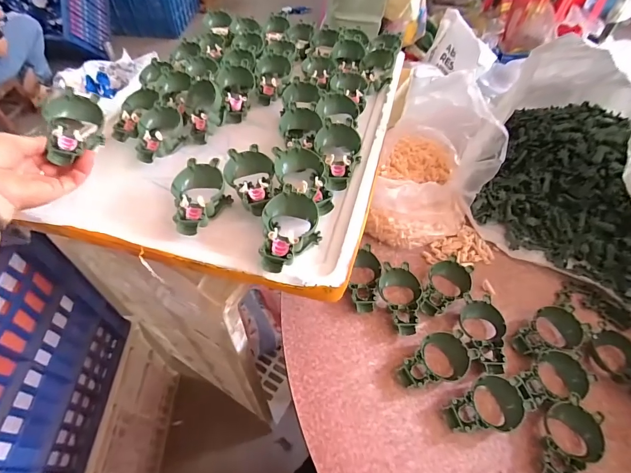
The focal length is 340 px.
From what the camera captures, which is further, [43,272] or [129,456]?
[129,456]

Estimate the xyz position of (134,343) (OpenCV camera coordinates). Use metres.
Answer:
(-0.426, 0.252, 0.799)

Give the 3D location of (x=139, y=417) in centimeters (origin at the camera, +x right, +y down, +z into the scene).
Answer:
(-45.2, 46.7, 87.4)

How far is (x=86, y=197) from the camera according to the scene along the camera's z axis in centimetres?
43.6

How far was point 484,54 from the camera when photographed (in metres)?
2.081

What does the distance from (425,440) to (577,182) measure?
1.686 ft

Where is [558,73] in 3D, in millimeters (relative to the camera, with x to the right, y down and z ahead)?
(402, -269, 561)

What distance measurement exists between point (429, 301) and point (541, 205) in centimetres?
30.0

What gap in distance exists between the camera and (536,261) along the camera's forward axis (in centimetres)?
57.0

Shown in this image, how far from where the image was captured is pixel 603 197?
61.2cm

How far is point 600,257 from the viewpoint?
572 millimetres

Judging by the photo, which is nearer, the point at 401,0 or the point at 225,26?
the point at 225,26

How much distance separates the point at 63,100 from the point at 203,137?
165mm

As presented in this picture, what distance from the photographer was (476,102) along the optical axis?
0.452 metres

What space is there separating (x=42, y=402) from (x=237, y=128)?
20.54 inches

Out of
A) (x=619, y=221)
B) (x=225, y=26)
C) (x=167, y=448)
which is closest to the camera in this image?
(x=619, y=221)

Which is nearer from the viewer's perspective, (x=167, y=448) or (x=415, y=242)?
(x=415, y=242)

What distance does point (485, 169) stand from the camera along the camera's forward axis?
0.503 metres

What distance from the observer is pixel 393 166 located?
61.5cm

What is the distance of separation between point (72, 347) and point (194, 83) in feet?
1.613

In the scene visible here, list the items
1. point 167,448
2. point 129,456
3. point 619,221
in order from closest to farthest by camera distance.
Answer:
point 619,221
point 129,456
point 167,448

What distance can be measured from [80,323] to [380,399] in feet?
1.764

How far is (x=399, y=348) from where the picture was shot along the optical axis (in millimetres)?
453
